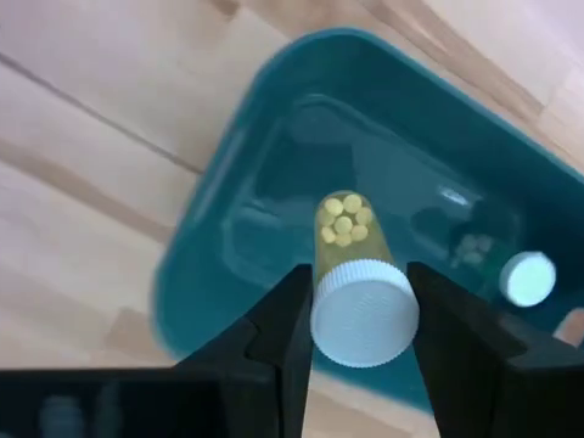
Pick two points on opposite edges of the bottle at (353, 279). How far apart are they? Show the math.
True span ≈ 2.2 cm
Edges: (315, 279), (406, 279)
Span in the image = 406 - 315 = 91 px
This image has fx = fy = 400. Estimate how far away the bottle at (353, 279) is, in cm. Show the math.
Distance from the camera = focal length · true span / span in the image = 400 · 2.2 / 91 = 9.7 cm
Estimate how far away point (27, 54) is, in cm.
19.7
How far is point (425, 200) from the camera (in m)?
0.241
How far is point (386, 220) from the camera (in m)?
0.240
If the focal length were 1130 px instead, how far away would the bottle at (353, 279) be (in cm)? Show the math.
Distance from the camera = focal length · true span / span in the image = 1130 · 2.2 / 91 = 27.3 cm
